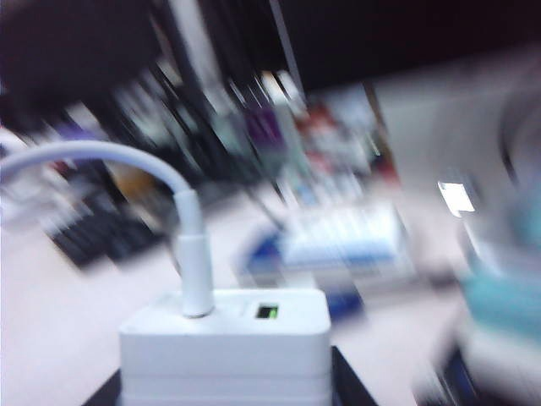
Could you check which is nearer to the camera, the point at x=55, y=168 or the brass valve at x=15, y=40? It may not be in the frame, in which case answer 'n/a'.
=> n/a
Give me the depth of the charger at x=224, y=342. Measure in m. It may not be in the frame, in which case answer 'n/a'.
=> Roughly 0.073m.
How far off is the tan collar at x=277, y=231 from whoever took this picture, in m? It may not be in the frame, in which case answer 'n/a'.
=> n/a
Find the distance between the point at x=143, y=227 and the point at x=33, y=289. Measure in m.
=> Roughly 0.226m.
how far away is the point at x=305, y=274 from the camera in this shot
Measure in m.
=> Roughly 0.425m.
